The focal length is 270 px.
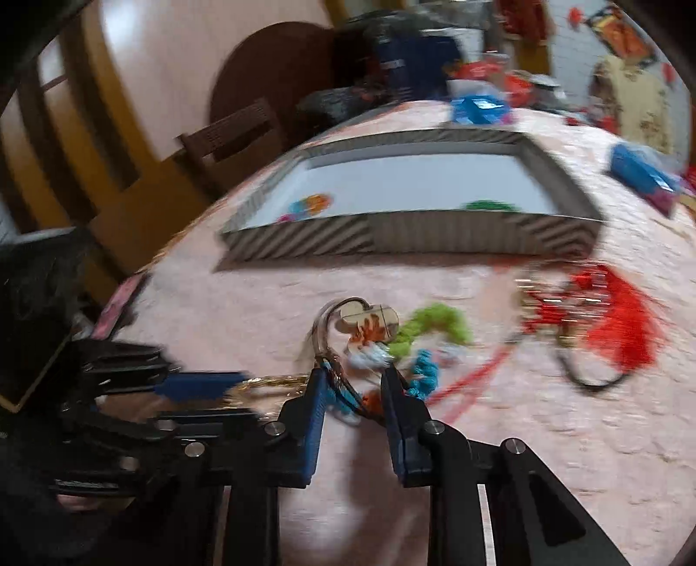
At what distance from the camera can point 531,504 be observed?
0.140 feet

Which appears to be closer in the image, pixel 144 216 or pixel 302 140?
pixel 144 216

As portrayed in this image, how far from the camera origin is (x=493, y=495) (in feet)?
0.195

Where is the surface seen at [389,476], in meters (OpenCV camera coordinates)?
(0.018, 0.074, 0.102)

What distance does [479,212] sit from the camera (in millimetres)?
147

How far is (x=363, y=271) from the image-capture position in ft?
0.629

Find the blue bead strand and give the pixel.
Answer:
(343, 399)

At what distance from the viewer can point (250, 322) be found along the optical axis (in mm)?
188

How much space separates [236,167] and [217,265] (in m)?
0.667

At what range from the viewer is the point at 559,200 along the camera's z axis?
18.6cm

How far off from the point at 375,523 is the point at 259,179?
49.9 cm

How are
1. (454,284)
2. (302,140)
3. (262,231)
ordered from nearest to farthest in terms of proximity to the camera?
(454,284), (262,231), (302,140)

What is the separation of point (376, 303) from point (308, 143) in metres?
0.537

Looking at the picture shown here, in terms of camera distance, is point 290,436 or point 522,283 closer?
point 290,436

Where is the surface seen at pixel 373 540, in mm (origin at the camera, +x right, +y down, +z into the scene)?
(10, 99, 84)

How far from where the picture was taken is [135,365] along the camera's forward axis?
0.119 m

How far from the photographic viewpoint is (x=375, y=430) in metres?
0.119

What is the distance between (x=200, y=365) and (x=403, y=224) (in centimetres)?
17.5
